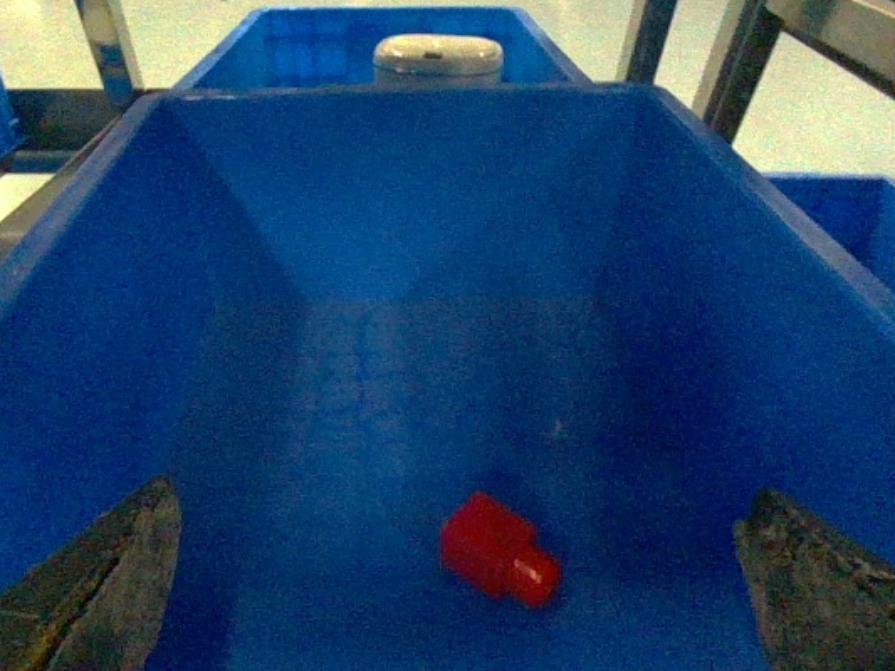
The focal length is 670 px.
Query: alignment move for the red block at [501, 549], in centimetres?
Result: Roughly 3.7 cm right and 17.8 cm down.
Query: How far is the red block at [501, 549] beyond where the jaws currently end, along the gripper axis, in centimetres?
Result: I'd say 15.9 cm.
